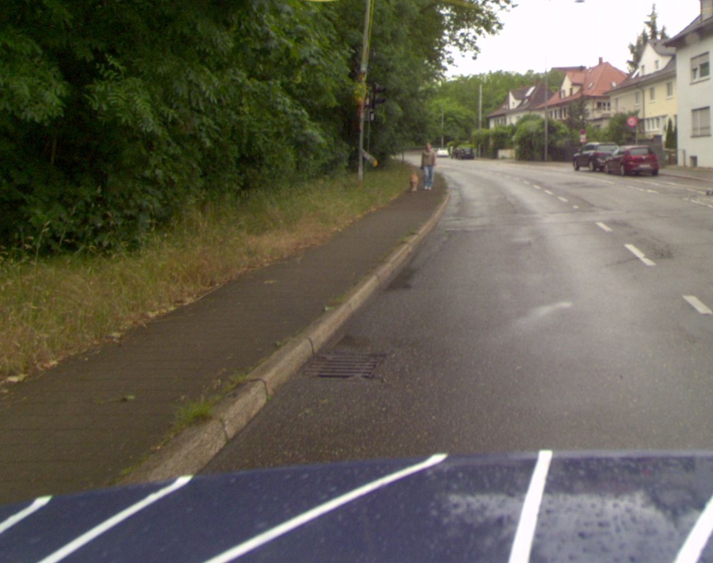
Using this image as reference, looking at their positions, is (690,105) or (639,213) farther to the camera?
(690,105)

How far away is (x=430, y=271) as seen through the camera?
8404mm

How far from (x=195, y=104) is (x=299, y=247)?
11.8 ft

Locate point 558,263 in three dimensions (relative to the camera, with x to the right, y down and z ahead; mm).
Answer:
(2789, -159, 8233)

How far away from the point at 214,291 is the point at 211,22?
2800 mm

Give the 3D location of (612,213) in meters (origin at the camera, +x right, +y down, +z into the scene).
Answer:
(5.79, -1.37, 13.04)

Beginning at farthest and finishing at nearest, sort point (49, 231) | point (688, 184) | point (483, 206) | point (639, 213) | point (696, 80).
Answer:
point (696, 80)
point (688, 184)
point (483, 206)
point (639, 213)
point (49, 231)

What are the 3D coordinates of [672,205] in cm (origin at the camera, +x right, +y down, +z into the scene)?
(779, -165, 1369)

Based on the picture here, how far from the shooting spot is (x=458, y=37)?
28.4m

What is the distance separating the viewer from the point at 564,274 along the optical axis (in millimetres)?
7519

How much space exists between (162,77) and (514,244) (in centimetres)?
582

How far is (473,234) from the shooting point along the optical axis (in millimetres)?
11454

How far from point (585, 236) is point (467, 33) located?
1663 centimetres

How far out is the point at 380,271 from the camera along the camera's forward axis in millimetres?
7931

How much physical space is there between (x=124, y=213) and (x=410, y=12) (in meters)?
12.2

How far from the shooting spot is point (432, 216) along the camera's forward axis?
44.0ft

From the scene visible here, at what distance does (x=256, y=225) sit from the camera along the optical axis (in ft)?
34.0

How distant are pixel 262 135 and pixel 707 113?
1012 inches

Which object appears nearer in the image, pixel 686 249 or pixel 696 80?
pixel 686 249

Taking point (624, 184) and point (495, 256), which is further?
point (624, 184)

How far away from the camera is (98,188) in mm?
7878

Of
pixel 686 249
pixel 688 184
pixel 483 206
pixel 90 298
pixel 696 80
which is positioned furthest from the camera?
pixel 696 80

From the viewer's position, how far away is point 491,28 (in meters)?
26.9
